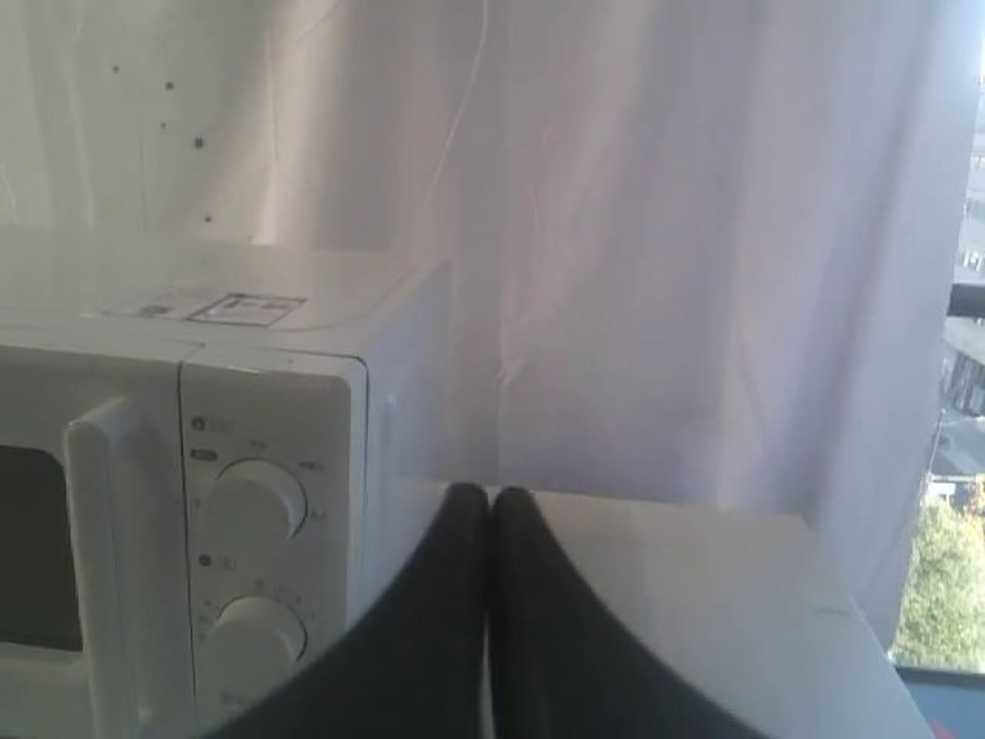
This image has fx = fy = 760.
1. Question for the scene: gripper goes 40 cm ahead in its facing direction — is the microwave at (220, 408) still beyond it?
nope
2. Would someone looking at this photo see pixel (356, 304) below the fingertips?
nope
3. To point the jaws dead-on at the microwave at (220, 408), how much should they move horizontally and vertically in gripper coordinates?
left 4.8 in / down 3.2 in
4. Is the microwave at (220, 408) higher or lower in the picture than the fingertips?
higher
